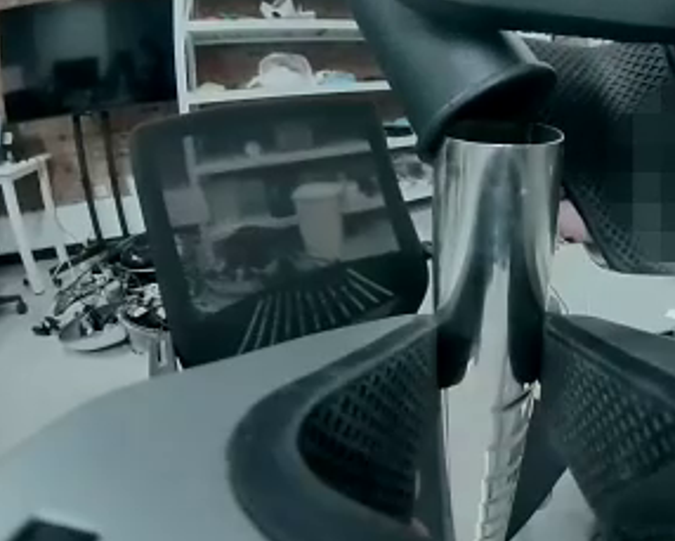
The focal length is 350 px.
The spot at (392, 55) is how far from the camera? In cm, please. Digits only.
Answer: 8.5
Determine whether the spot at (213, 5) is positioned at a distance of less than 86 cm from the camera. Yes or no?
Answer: no
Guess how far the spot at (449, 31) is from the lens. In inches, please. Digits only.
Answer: 2.8
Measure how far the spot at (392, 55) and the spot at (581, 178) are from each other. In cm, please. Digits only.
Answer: 7.9
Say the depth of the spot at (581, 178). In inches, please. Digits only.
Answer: 4.0
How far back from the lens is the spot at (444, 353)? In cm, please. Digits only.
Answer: 10.1
